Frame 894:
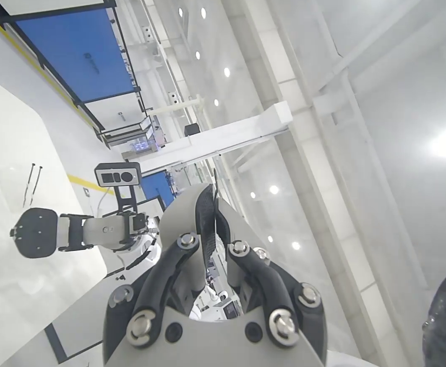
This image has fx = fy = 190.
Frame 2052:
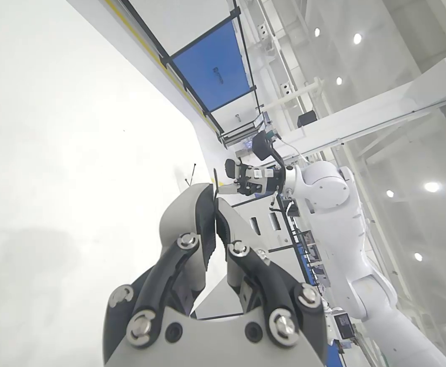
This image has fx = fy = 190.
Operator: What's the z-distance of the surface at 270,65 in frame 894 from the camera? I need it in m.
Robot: It's about 2.94 meters away.
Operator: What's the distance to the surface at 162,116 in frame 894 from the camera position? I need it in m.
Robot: It's about 4.13 meters away.
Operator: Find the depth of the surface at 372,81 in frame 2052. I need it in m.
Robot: The depth is 3.05 meters.
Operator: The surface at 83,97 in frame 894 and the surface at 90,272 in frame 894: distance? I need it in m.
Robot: Estimated: 2.55 meters.
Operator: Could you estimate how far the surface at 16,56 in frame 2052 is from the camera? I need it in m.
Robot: The camera is 0.20 meters from the surface at 16,56 in frame 2052.
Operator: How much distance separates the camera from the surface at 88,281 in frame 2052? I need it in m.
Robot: It's roughly 0.20 meters from the lens.
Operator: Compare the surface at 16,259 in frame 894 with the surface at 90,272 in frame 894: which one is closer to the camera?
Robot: Closer: the surface at 16,259 in frame 894
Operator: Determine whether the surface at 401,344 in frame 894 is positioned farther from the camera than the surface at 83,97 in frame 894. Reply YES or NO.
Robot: YES.
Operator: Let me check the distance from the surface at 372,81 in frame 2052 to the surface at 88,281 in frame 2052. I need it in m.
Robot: approx 4.08 meters
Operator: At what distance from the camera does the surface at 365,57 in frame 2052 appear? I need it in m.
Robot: Estimated at 3.06 meters.
